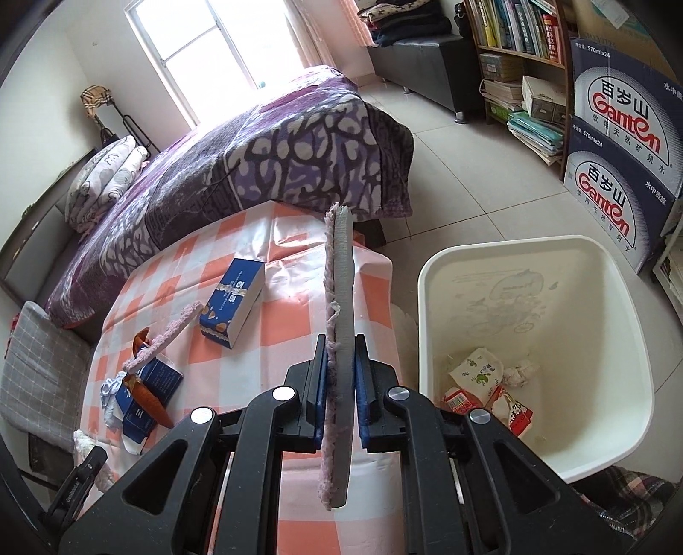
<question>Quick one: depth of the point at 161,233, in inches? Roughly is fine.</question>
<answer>About 19 in</answer>
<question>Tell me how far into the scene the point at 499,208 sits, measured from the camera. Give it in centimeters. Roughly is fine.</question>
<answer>About 58 cm</answer>
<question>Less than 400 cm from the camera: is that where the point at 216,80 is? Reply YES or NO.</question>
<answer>YES</answer>
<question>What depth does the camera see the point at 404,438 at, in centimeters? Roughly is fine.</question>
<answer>About 6 cm</answer>
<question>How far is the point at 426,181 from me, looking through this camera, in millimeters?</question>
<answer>About 736 mm</answer>
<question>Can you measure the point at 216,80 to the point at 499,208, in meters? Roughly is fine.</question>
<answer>About 2.56 m</answer>
